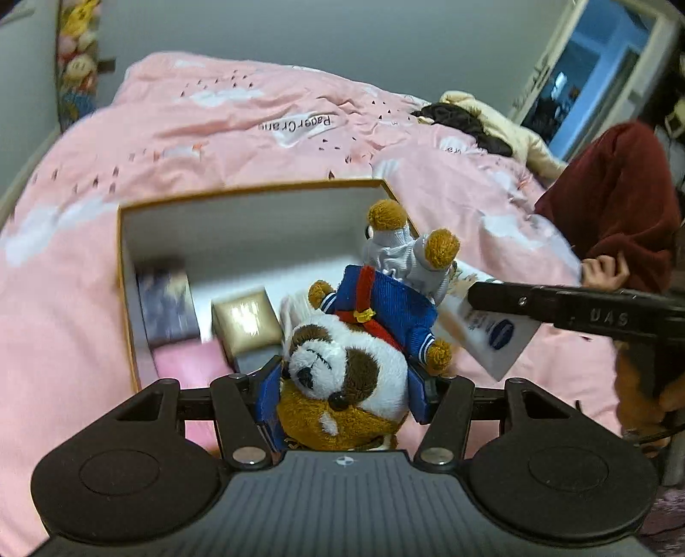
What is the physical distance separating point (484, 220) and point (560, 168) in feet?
2.913

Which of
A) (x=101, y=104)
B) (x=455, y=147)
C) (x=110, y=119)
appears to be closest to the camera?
(x=110, y=119)

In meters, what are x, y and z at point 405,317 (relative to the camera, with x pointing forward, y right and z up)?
(0.134, 0.025, -0.014)

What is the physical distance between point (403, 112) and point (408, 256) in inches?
40.20

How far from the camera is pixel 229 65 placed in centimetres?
79.6

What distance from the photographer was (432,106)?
99.6cm

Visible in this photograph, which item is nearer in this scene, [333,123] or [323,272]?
[323,272]

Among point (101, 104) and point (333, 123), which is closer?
point (333, 123)

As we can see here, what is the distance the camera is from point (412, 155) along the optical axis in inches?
20.52

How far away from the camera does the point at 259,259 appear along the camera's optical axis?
40.1cm

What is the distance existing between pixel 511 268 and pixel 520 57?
90.96 inches

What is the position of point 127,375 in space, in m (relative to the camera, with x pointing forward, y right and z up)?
(0.211, -0.178, -0.074)

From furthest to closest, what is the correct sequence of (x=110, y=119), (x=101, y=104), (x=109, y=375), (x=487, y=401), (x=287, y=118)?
(x=101, y=104) → (x=287, y=118) → (x=110, y=119) → (x=109, y=375) → (x=487, y=401)

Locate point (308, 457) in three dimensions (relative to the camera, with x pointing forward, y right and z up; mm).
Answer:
(61, -8, -37)

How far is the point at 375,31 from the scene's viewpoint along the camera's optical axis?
1468mm

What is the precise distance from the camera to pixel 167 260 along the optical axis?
0.325m

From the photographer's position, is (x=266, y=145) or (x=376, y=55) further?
(x=376, y=55)

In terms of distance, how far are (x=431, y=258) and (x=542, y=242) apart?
38.6 cm

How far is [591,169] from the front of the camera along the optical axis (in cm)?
52.1

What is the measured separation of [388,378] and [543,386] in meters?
0.308

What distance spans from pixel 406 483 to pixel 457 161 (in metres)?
0.560

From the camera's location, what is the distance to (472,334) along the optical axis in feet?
0.648

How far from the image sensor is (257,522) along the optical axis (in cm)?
4.2
